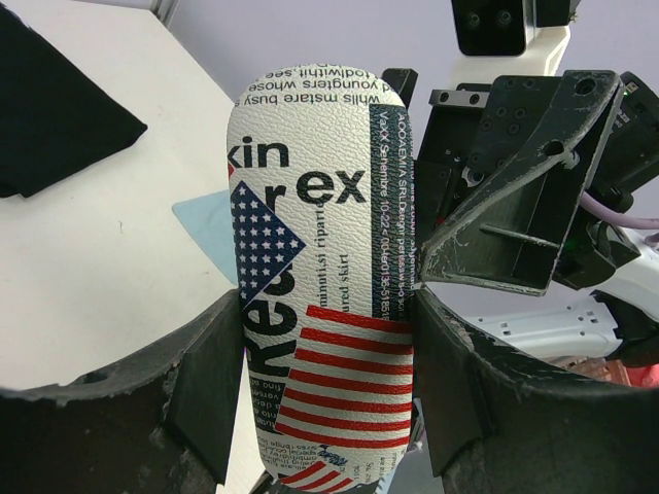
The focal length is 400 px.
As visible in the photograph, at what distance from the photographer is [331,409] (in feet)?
0.441

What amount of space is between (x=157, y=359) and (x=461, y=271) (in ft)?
0.382

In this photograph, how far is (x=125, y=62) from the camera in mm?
631

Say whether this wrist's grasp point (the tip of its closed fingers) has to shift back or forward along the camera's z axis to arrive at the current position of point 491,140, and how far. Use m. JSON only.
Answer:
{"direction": "forward", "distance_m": 0.056}

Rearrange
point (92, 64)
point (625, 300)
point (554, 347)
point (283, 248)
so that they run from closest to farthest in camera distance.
point (283, 248) < point (625, 300) < point (554, 347) < point (92, 64)

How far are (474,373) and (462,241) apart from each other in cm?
8.5

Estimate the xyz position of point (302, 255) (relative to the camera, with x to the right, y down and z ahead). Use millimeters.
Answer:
(-10, 3, 126)

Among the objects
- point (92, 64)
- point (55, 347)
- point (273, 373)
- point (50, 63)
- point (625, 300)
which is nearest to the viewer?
point (273, 373)

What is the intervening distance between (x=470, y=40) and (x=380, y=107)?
5.48 inches

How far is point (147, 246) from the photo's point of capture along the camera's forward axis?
0.470 m

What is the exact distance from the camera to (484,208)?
0.154 m

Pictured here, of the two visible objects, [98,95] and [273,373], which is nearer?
[273,373]

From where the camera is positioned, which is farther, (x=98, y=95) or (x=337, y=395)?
(x=98, y=95)

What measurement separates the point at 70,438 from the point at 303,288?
97mm

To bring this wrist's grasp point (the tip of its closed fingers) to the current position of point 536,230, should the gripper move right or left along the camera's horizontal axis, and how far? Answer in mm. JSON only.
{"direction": "right", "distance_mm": 94}

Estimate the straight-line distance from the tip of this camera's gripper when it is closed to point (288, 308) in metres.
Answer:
0.031

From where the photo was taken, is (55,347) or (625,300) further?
(625,300)

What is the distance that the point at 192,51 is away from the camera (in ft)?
2.698

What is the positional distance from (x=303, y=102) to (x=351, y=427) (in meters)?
0.109

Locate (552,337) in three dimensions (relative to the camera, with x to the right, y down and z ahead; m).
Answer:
(0.249, 0.104, 0.458)

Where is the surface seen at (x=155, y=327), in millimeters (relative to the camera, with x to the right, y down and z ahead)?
(-189, 86, 421)

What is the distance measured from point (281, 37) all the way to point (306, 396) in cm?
74.6

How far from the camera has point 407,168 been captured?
0.127 m

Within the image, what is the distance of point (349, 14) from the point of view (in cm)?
67.1

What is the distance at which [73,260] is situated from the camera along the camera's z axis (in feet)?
1.331

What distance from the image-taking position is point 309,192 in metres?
0.124

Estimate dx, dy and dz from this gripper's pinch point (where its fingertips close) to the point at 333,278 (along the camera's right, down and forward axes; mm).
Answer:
(2, -9, -22)
